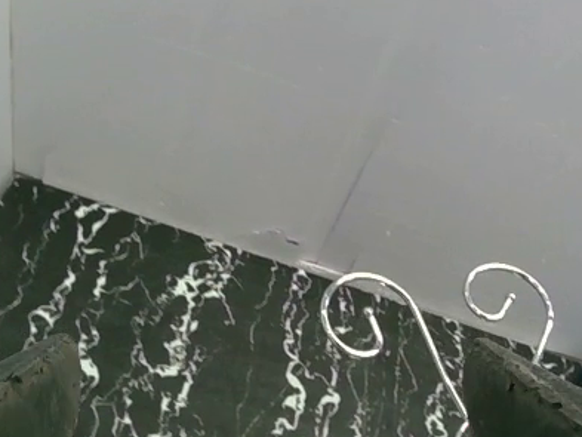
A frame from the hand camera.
### how far away is the spot at pixel (299, 403) from the camera in this shot
Maybe 26.7 inches.

### Distance of the spot at pixel (313, 227) from the lens?
Around 31.7 inches.

### Does the spot at pixel (11, 305) fall at a range of less than 14 inches from the camera?
No.

### distance camera the spot at pixel (376, 388)
That's 28.6 inches.

### what depth is the spot at pixel (51, 134) at
30.2 inches, roughly.

### how far apart the spot at pixel (313, 227) and the spot at pixel (11, 305)
Close to 14.2 inches.

### From the spot at pixel (554, 304), how far is the spot at pixel (51, 134)?
It's about 26.3 inches.

